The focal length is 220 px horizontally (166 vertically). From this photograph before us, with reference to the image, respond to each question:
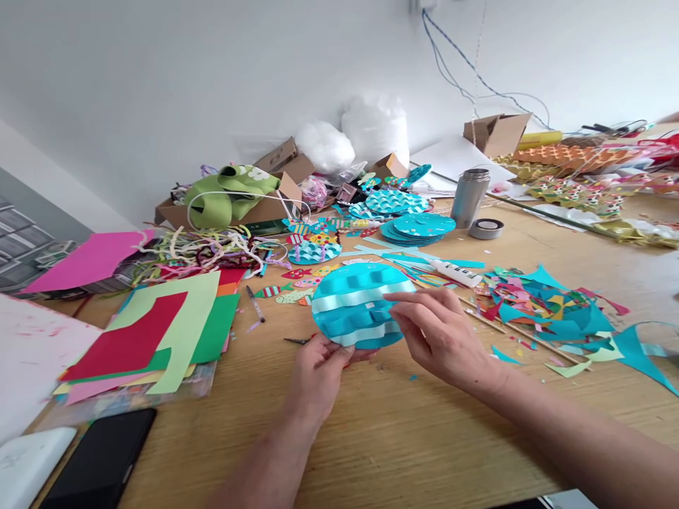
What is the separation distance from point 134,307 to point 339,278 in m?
0.506

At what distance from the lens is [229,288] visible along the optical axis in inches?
19.86

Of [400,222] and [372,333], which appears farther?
[400,222]

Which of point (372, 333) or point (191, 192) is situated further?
point (191, 192)

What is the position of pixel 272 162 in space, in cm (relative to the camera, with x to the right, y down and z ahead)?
(-27.2, -50.0, 91.7)

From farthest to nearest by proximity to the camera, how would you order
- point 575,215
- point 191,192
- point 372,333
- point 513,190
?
1. point 513,190
2. point 575,215
3. point 191,192
4. point 372,333

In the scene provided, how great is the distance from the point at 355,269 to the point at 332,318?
0.089 m

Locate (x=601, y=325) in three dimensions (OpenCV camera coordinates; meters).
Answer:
(0.354, 0.128, 0.290)

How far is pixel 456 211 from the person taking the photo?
1.817 ft

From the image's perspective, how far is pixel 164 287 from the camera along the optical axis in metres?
0.531

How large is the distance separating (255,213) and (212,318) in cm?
34.2

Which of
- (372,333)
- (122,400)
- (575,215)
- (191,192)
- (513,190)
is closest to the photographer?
(372,333)

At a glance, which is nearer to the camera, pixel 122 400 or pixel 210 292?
pixel 122 400

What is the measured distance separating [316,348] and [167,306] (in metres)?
0.399

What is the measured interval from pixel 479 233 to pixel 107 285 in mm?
953

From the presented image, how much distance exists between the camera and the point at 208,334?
39.5 centimetres

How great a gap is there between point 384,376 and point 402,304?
170 millimetres

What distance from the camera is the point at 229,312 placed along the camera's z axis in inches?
17.05

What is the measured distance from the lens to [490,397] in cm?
19.8

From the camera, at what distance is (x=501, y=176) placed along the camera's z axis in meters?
0.745

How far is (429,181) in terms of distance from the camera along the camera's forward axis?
79.1 centimetres

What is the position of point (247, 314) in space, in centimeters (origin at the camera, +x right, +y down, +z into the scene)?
(-17.6, 15.3, 43.4)

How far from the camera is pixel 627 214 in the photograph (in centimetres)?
51.7
